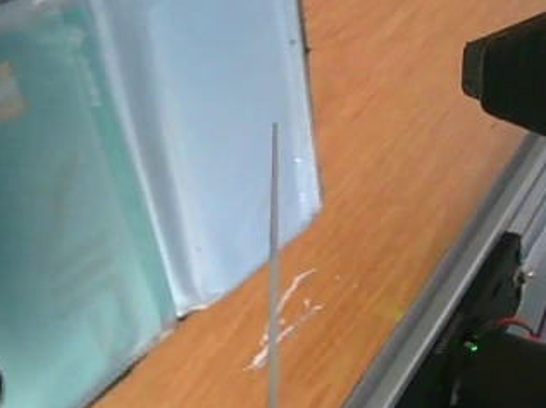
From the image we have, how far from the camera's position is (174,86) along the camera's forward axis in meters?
0.166

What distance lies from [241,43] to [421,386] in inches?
9.61

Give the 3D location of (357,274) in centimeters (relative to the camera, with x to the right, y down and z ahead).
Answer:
(3.7, 3.1, 29.4)

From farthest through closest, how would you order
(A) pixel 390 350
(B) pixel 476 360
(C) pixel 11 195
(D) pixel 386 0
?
(B) pixel 476 360 → (A) pixel 390 350 → (D) pixel 386 0 → (C) pixel 11 195

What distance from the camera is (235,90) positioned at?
0.602 feet

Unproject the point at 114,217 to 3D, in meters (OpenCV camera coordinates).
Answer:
(-0.038, 0.003, 0.162)

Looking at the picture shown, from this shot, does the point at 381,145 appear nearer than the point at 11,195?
No

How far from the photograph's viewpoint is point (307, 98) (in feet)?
0.708

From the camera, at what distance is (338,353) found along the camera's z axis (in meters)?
0.295

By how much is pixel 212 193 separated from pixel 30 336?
6.2cm

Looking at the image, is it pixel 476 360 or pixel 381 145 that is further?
pixel 476 360

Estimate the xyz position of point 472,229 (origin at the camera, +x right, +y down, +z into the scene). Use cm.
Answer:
(11.8, 1.6, 39.9)

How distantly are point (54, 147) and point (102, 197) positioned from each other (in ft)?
0.059

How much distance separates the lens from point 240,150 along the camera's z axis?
0.623 ft

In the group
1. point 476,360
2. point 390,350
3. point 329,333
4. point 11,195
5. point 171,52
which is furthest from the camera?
point 476,360

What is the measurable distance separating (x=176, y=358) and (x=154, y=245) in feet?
0.162

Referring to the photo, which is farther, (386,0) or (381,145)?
(381,145)

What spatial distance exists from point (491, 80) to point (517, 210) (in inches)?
13.18

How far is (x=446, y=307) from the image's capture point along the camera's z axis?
0.381 metres

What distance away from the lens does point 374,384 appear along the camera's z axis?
332 mm

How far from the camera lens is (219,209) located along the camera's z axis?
18.8 centimetres

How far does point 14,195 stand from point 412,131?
0.207m

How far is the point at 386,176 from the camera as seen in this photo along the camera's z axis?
0.969 ft
